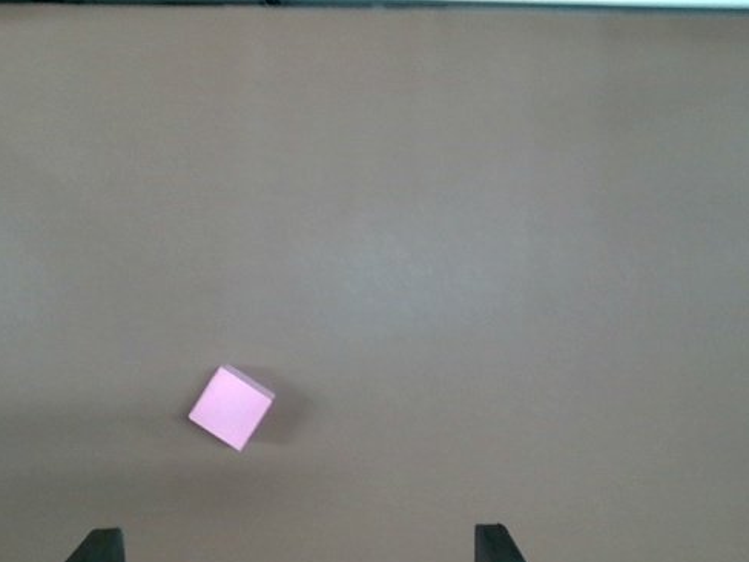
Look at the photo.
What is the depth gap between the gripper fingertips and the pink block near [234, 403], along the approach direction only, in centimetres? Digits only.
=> 42.7
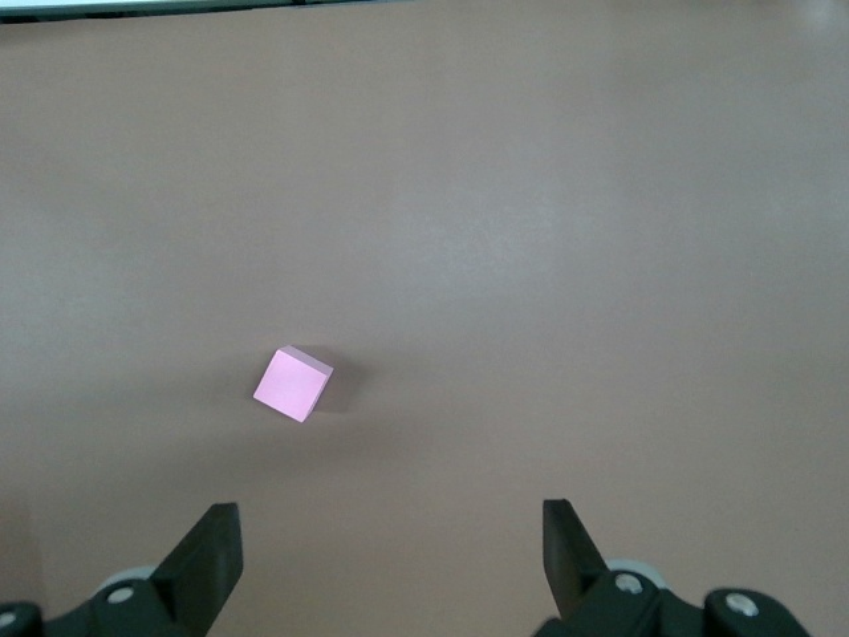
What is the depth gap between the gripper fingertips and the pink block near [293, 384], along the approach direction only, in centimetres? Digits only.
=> 40.1
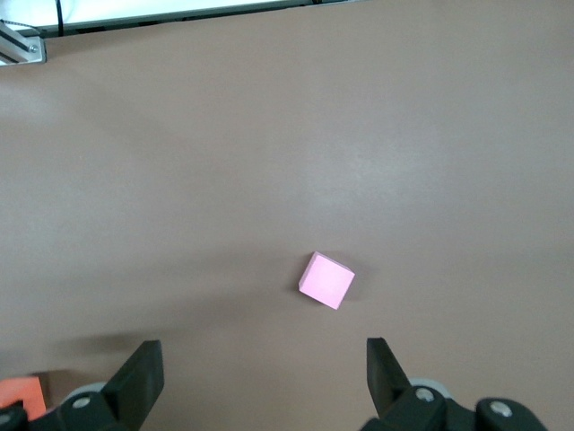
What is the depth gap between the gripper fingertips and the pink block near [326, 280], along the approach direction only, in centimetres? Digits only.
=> 34.0
